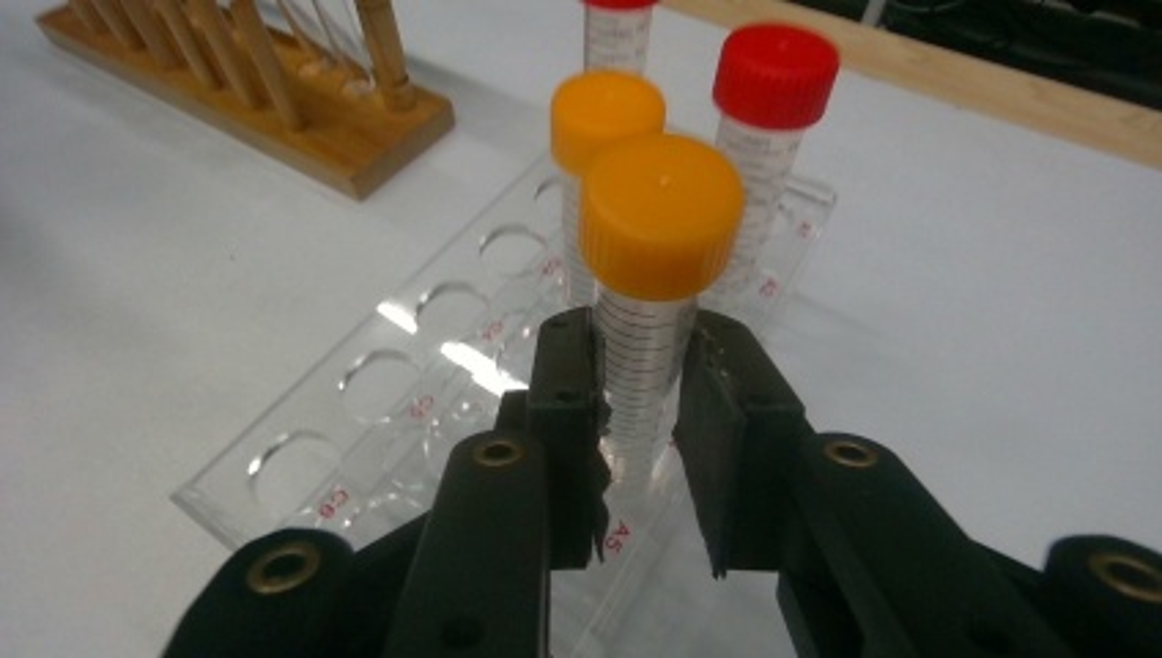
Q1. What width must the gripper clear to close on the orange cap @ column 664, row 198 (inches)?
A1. 0.6in.

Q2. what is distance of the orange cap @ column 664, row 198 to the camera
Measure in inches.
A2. 2.4in.

